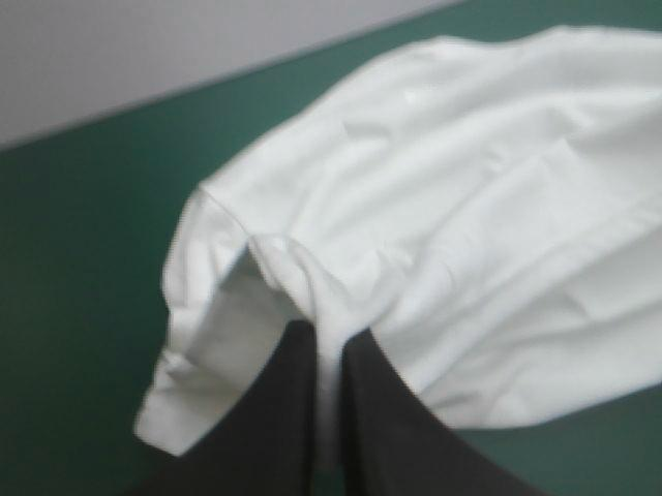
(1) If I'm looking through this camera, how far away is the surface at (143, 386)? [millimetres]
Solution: 294
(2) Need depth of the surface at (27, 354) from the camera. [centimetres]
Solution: 29.9
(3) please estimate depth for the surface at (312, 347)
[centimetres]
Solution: 10.1
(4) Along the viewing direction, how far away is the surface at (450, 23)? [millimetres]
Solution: 414
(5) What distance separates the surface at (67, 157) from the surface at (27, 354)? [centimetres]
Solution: 13.6
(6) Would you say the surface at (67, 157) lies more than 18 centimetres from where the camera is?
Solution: yes
